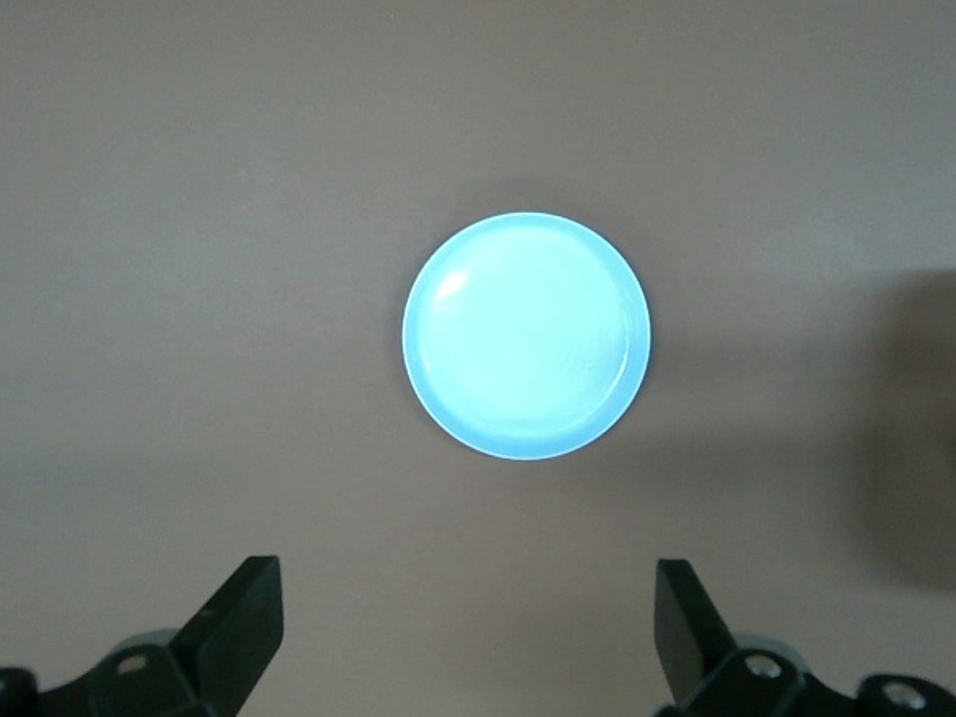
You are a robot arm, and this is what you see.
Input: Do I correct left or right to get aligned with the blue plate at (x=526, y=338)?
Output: right
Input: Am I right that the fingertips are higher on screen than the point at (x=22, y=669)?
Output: yes
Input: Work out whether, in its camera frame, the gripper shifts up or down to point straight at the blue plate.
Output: up
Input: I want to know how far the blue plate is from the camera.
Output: roughly 48.9 centimeters
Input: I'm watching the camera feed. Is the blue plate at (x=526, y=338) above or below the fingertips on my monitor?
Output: above
